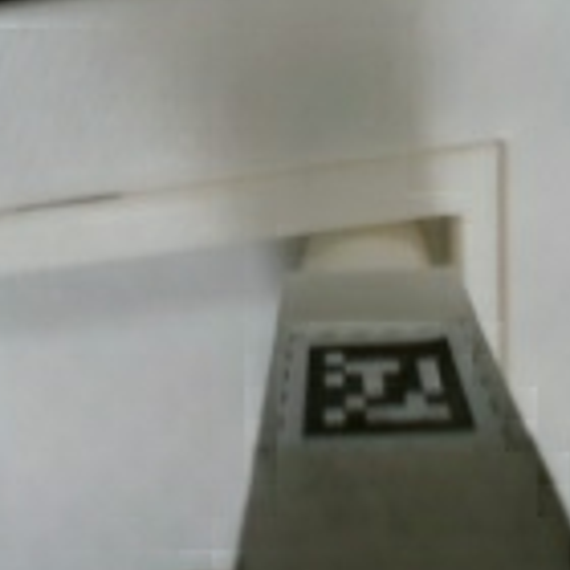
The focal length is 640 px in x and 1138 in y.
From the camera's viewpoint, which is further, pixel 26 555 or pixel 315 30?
pixel 26 555

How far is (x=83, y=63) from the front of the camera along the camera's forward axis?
11.7 centimetres

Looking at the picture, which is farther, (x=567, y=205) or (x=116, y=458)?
(x=116, y=458)

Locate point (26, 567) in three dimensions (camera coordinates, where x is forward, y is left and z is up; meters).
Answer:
(0.170, 0.065, -0.040)

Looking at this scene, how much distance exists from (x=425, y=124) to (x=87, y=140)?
61 mm

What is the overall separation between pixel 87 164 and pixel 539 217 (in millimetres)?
82

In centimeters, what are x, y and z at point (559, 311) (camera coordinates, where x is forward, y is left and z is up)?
(11.5, -5.1, -0.3)

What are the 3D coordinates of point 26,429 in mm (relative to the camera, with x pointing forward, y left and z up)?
(163, 62, -20)

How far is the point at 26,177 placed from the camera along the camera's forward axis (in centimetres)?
12.2

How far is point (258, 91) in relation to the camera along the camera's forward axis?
0.115m

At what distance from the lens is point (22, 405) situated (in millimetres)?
162

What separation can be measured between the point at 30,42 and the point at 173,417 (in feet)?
0.200

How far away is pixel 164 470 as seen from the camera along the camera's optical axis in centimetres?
16.1

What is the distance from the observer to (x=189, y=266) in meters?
0.151

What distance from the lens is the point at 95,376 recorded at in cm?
15.8

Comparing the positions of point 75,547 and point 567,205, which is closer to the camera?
point 567,205

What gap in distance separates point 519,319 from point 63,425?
0.354ft

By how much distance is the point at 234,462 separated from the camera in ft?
0.520

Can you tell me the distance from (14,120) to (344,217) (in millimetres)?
59

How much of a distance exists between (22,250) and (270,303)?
0.171ft

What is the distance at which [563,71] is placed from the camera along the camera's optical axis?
0.108 metres
